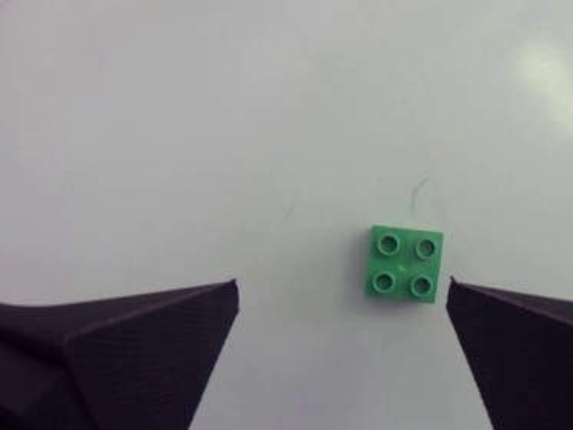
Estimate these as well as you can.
the surface at (146, 36) depth from viewpoint (centimetres)	21
real distance the surface at (212, 76) to the surface at (347, 66) (centimetres)	8
Distance (the surface at (509, 100), the surface at (228, 37)) (centimetres)	17
farthest of the surface at (158, 352) and the surface at (509, 100)	surface at (509, 100)
line length the surface at (446, 92) to the surface at (158, 352) (centimetres)	17
depth at the surface at (446, 92) (centimetres)	16
the surface at (347, 66) distance from lens (centimetres)	17
